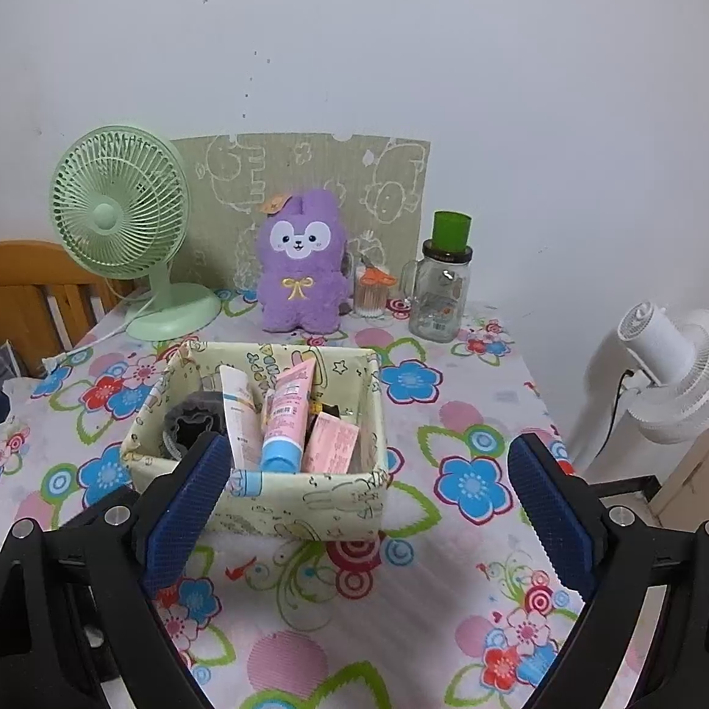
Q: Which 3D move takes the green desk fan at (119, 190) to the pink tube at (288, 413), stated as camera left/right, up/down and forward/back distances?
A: 0.243 m to the right, 0.235 m down and 0.084 m back.
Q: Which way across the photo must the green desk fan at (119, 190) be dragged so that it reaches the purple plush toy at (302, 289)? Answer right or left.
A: Right.
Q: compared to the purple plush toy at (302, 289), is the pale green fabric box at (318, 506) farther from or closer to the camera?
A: Closer.
